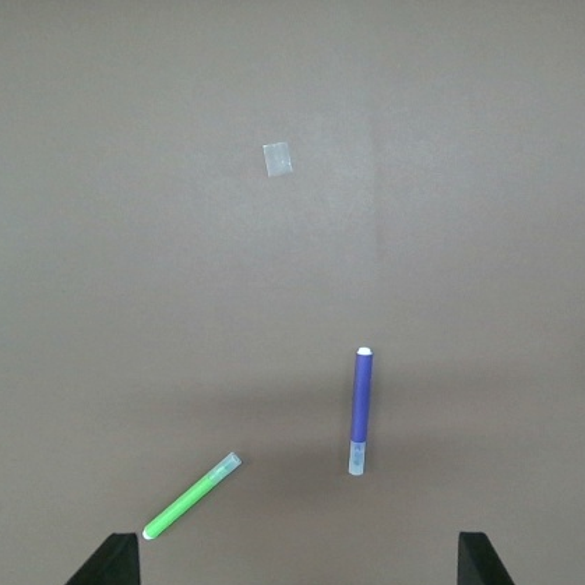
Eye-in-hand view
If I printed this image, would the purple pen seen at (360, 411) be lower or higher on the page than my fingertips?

Higher.

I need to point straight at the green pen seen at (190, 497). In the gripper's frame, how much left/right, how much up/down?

13.9 cm to the left and 13.5 cm down.

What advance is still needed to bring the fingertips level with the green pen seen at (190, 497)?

Approx. 38.6 cm.

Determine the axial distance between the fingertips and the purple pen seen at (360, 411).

Approx. 37.8 cm.

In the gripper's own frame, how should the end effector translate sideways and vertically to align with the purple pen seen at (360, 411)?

3.7 cm to the right and 4.1 cm down.

